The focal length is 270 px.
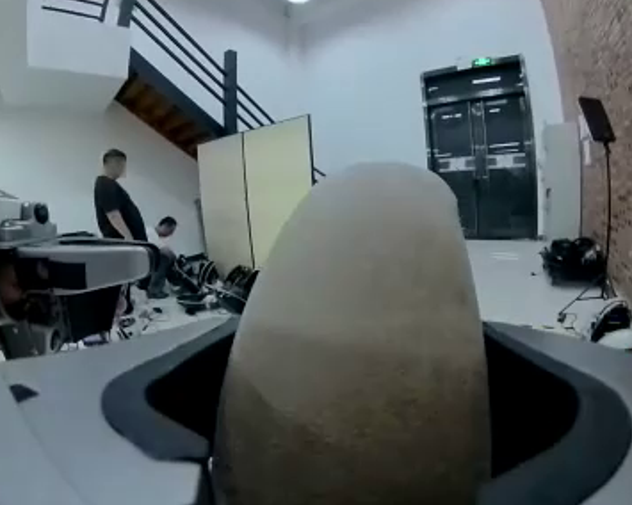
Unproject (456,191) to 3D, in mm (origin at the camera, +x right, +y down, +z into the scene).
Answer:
(2611, -1081, 4471)

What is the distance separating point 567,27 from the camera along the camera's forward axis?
1670mm

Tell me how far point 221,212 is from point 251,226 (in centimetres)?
53.2

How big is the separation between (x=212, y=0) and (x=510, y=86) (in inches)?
233.82

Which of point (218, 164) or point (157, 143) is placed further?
point (157, 143)

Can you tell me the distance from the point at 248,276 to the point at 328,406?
2824mm

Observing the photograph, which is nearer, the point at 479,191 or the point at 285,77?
the point at 479,191

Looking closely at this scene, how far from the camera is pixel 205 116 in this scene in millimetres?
3363

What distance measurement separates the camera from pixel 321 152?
227.71 inches

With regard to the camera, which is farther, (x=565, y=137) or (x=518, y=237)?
(x=518, y=237)

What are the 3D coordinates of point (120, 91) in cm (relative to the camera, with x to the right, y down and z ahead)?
(-283.9, -206.8, 297.1)

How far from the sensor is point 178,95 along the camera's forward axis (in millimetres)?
3002

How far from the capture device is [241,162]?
9.103 ft

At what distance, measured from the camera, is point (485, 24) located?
9.986 ft

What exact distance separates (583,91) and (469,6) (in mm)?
2950

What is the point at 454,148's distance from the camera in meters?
4.263

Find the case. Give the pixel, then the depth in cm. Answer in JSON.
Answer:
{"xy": [351, 404], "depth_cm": 11.2}

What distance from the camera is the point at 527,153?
11.358 feet
